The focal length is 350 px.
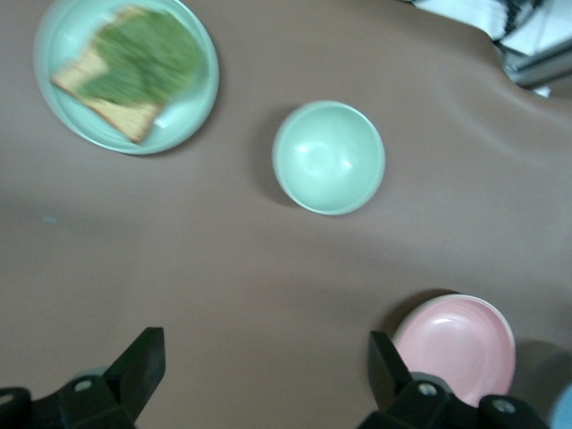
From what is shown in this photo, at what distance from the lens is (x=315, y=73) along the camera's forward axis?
465mm

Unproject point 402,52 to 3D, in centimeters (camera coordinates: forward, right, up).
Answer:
(47.9, 15.8, 23.1)

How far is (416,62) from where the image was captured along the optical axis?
482mm

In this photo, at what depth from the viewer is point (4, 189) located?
0.42 m

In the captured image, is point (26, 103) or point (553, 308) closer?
point (26, 103)

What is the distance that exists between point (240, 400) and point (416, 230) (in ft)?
1.14

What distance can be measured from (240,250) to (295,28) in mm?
305

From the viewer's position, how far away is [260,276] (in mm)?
476

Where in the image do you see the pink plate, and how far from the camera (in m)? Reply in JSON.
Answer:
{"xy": [455, 347], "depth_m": 0.507}

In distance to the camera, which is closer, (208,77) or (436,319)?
(208,77)

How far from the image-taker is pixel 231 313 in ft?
1.55

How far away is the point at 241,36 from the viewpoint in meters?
0.45

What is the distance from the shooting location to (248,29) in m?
0.45

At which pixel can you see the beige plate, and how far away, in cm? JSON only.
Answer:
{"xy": [509, 362], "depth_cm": 50.9}

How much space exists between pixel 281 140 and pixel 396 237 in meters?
0.22

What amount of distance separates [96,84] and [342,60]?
0.31 metres

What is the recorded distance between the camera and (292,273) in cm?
48.1

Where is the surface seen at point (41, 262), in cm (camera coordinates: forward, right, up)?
(43.5, -31.4, -5.6)

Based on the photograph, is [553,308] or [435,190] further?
[553,308]
